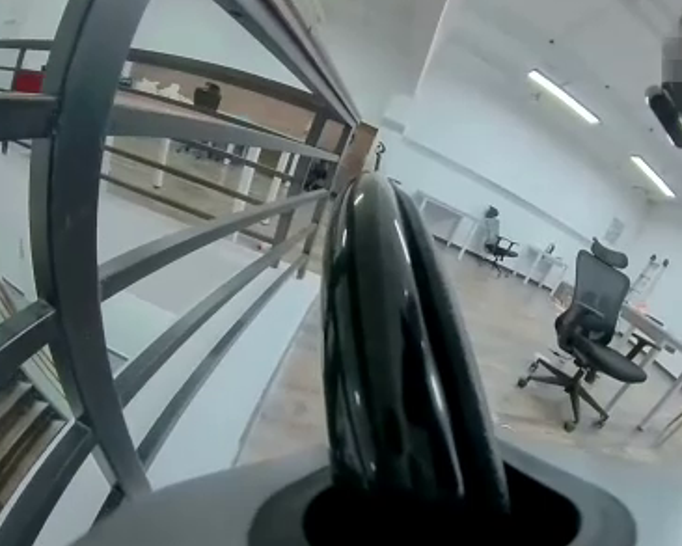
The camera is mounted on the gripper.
depth of pixel column 548, row 148
[feet] Round it. Write numbers in words.
=> thirteen feet
depth of pixel column 615, row 222
[feet] Round it. Write numbers in words.
=> thirteen feet
depth of pixel column 617, row 232
[feet] Round it. Write numbers in words.
=> fourteen feet
depth of pixel column 571, row 218
[feet] Round it. Write numbers in words.
=> fourteen feet
depth of pixel column 504, row 179
[feet] Round it. Write numbers in words.
=> fifteen feet
